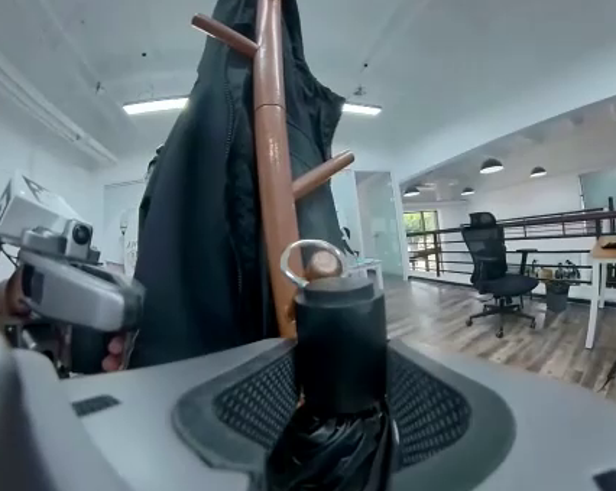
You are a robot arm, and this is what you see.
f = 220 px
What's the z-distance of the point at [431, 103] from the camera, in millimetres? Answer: Its depth is about 2799 millimetres.
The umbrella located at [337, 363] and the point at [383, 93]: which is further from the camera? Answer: The point at [383, 93] is deeper.
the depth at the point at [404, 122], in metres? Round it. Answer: Its depth is about 3.39 metres.
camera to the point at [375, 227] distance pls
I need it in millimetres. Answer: Roughly 4402 millimetres.
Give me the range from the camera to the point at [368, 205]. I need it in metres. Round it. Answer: Around 4.43 metres.
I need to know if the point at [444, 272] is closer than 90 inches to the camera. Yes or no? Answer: no
